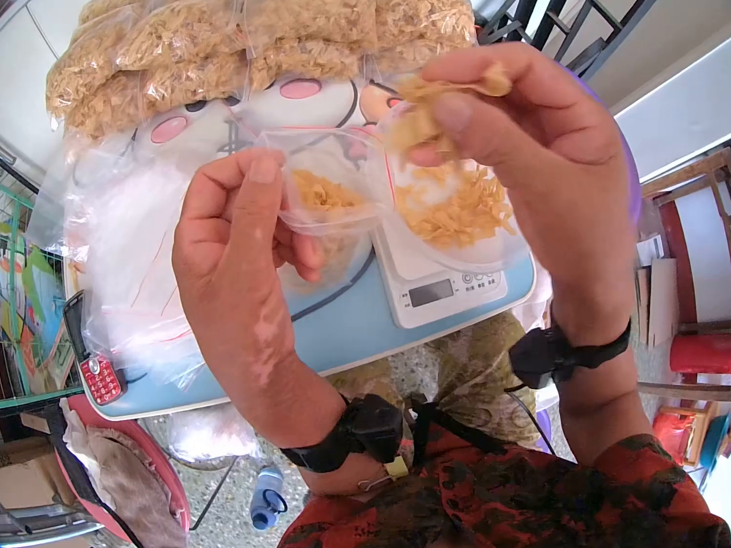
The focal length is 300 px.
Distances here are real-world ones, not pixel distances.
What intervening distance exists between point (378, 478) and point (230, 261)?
231mm

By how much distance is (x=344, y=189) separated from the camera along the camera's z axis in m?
0.217

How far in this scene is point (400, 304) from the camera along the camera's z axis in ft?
0.929

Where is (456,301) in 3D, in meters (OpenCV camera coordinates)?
(0.093, 0.029, 0.300)

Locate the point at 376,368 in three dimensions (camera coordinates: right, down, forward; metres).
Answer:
(0.012, 0.105, 0.323)

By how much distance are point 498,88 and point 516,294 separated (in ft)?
0.901

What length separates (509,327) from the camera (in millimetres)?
370

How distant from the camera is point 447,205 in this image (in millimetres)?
280

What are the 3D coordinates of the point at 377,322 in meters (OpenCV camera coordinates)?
(0.012, 0.050, 0.305)

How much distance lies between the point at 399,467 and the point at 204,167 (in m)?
0.281

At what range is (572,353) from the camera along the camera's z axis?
0.178m

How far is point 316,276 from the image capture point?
0.569 ft

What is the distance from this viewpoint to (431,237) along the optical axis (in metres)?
0.270

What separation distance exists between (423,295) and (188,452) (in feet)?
2.498

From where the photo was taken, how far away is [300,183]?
178mm

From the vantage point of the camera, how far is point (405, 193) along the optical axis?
0.279 m
